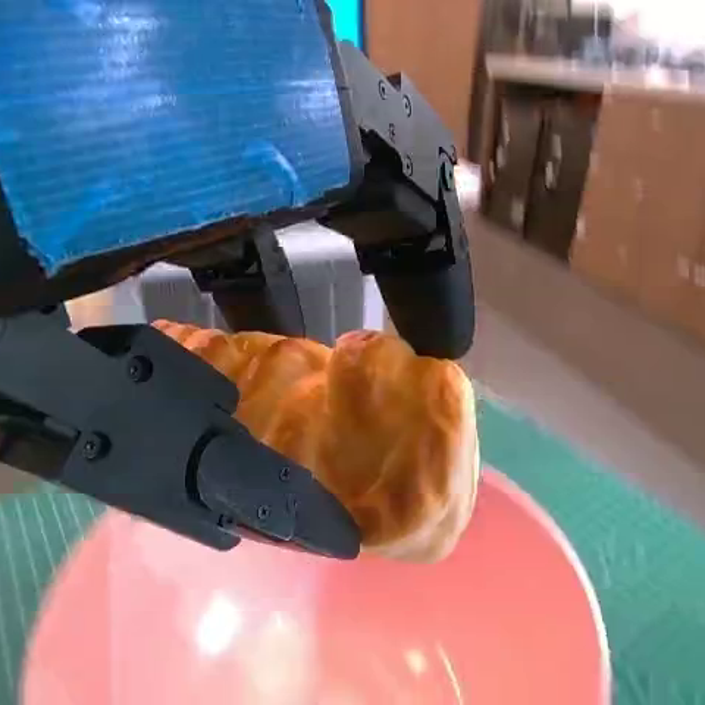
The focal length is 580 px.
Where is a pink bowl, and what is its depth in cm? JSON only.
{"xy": [154, 617], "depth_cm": 23.8}
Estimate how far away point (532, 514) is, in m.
0.24
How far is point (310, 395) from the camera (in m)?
0.15
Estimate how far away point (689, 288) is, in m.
2.43
